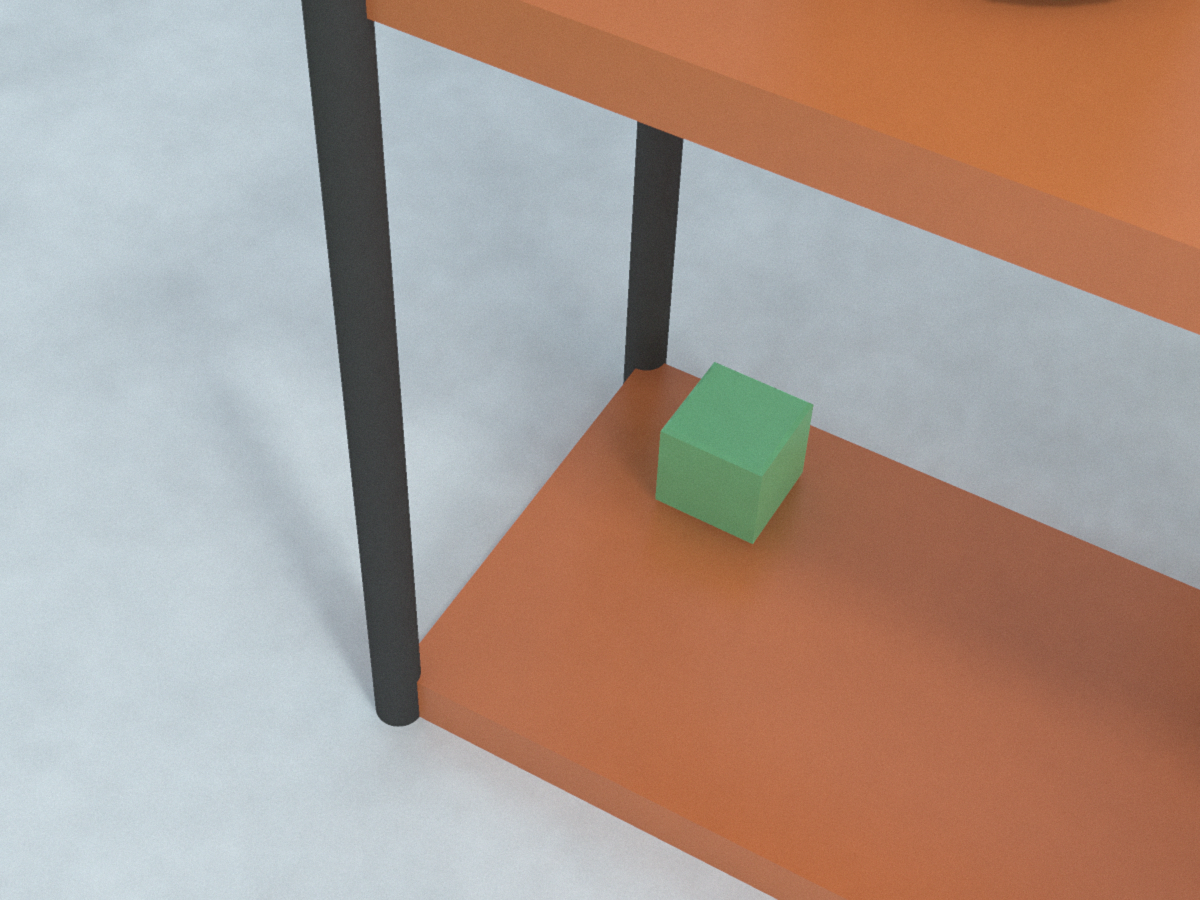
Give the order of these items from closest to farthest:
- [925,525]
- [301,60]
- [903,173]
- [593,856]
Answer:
[903,173] < [593,856] < [925,525] < [301,60]

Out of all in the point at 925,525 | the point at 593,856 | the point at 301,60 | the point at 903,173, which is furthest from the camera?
the point at 301,60

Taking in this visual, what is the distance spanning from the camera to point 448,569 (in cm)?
61.9

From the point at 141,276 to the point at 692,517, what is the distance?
0.234m

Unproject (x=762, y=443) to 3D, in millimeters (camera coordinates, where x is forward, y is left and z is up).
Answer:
(588, -50, 2)

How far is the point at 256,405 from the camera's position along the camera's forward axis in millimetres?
665

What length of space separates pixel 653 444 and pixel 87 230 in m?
0.241

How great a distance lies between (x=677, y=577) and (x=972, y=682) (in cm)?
9.5

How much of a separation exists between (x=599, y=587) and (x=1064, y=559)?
147 mm

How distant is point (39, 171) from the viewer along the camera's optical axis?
2.437 feet

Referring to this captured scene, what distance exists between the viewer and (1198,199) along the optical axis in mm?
334

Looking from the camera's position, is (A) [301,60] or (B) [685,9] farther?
(A) [301,60]

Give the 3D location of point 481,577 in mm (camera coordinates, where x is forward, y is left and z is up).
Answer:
(595, 37, -39)

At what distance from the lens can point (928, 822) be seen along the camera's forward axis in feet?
1.776

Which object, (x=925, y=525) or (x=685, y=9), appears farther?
(x=925, y=525)

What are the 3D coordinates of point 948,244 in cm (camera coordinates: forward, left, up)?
(73.0, -13.2, 7.8)

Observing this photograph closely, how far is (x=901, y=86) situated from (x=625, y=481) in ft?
0.932

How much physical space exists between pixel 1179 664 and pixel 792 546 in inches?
4.80

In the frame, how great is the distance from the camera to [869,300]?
0.708m

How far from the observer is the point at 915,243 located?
2.393 feet

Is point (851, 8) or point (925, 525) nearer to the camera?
point (851, 8)

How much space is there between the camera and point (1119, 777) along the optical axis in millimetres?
553

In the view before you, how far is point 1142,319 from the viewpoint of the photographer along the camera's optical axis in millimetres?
705
